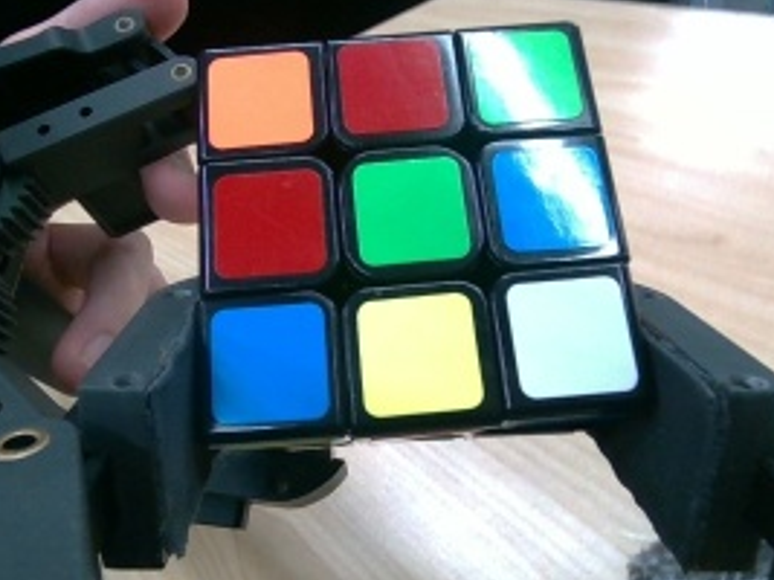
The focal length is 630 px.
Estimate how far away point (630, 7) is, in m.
0.491
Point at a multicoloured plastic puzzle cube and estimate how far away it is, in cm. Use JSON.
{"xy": [413, 224], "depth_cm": 8.4}
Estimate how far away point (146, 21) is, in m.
0.159
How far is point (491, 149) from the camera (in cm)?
8.7
